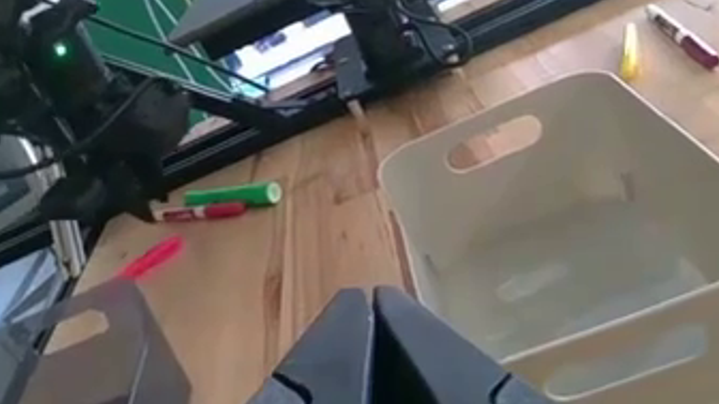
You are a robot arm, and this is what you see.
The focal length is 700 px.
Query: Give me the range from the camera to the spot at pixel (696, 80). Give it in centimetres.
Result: 49.9 cm, roughly.
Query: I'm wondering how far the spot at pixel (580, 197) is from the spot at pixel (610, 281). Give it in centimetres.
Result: I get 7.4 cm.
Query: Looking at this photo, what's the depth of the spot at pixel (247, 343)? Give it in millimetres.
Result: The spot at pixel (247, 343) sits about 461 mm away.
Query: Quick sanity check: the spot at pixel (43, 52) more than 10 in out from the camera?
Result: yes
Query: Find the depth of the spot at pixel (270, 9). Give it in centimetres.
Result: Roughly 106.1 cm from the viewpoint.
